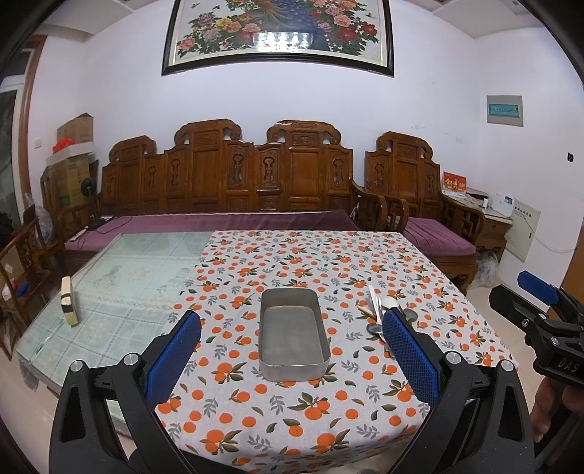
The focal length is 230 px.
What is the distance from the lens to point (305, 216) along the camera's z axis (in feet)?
4.71

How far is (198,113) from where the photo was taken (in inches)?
52.87

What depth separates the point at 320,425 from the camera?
0.875 feet

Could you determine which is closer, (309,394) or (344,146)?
(309,394)

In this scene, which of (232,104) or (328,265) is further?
(232,104)

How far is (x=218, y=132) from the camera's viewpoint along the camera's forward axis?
1.39 m

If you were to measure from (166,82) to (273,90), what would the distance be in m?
0.88

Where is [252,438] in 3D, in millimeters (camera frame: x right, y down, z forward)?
(-59, 285, 242)

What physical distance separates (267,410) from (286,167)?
145.2 cm

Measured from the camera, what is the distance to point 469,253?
107.3cm

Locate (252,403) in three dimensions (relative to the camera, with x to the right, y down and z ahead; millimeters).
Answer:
(-64, 255, 300)

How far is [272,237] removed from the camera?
34.82 inches

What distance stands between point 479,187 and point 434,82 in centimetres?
109.7

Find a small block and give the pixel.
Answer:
(69, 301)

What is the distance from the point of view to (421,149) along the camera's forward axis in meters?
1.47

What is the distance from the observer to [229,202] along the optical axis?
1.51m

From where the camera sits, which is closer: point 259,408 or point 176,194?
point 259,408

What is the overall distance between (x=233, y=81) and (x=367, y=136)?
42.24 inches
